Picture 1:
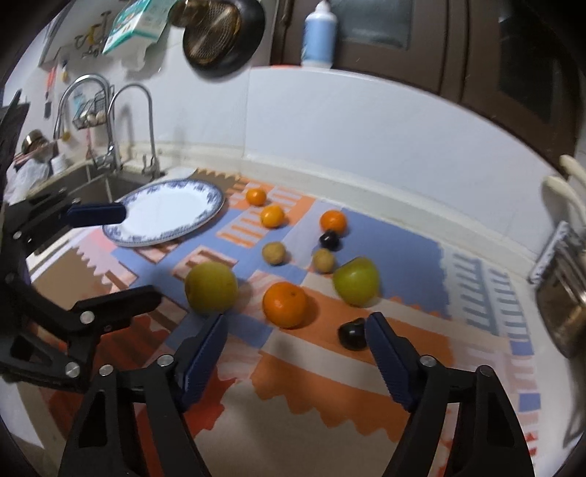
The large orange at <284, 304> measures 0.04 m across.
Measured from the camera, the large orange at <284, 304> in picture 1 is 0.18 m away.
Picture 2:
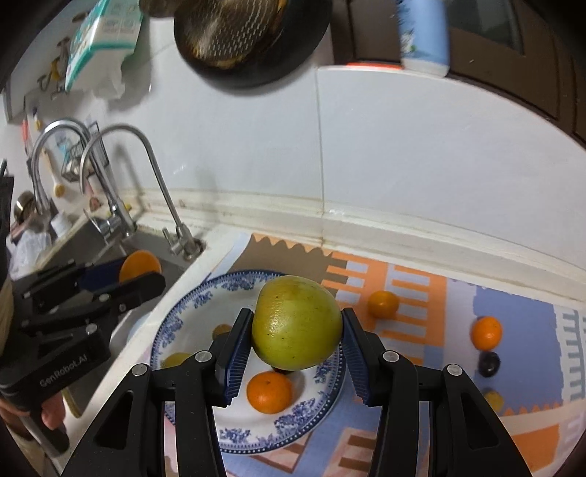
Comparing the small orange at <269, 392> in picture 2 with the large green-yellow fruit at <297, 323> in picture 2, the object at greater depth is the small orange.
